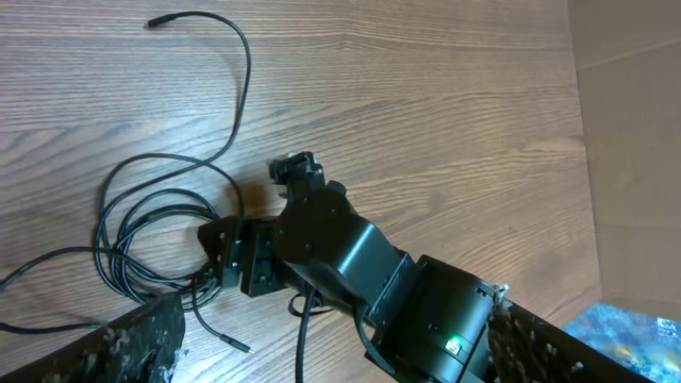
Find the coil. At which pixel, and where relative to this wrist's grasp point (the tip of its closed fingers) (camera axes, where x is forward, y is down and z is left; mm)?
(139, 222), offset (279, 0, 219)

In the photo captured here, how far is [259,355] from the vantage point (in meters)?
0.440

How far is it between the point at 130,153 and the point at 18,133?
9.3 cm

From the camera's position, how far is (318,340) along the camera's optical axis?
482 mm

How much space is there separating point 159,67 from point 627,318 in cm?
114.4

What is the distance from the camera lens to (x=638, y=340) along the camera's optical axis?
854 millimetres

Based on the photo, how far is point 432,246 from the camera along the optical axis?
1.936ft

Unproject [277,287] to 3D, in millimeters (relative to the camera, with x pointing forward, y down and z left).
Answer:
(321, 89, 60)

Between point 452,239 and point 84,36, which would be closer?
point 84,36

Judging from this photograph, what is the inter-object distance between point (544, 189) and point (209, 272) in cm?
70.6

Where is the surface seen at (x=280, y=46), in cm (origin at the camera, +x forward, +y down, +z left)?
(45.9, -19.4, 8.1)

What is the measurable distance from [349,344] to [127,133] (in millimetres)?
400

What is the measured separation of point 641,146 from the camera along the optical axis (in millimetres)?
755

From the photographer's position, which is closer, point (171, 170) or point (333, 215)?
point (333, 215)

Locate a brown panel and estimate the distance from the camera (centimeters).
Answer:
(638,127), 75.1 centimeters

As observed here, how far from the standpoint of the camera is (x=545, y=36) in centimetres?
76.7

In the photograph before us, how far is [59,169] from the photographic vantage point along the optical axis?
0.342 meters

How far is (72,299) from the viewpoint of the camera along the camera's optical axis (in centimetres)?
34.6

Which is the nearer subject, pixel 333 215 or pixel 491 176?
pixel 333 215
